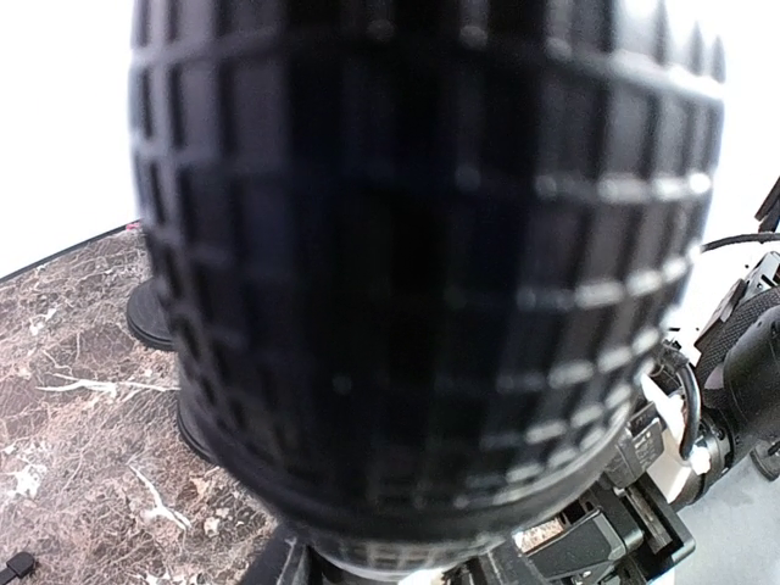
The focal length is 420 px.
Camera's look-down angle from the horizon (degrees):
34 deg
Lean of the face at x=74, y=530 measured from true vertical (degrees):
90 deg
